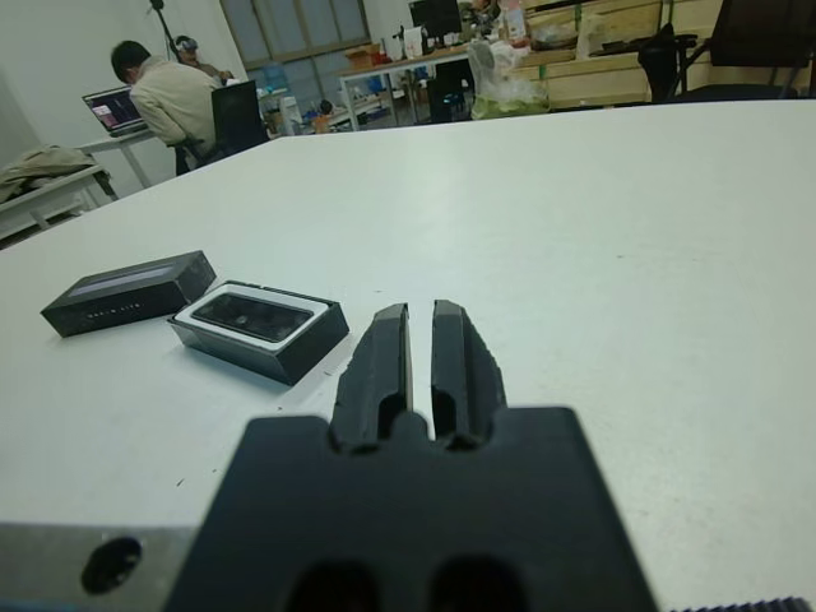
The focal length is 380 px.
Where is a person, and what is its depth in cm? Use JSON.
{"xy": [172, 96], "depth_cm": 185.5}
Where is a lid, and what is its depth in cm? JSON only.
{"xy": [129, 291], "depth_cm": 27.5}
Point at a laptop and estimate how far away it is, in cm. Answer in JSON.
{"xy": [112, 111], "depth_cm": 238.6}
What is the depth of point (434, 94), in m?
3.429
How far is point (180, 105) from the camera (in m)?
1.885
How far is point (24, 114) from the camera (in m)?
2.428
